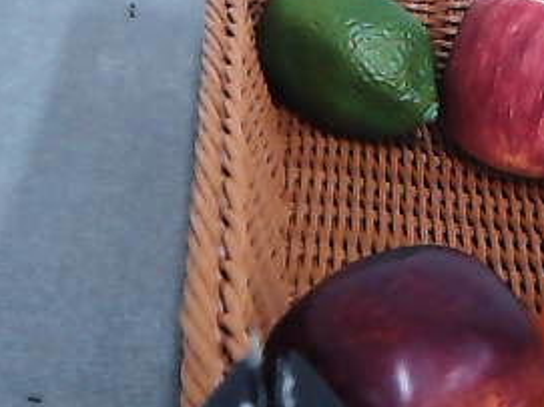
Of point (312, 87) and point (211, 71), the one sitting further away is point (312, 87).
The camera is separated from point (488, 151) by 35.2cm.
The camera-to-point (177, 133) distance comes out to 37.6cm.
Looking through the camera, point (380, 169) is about 36.2cm away.
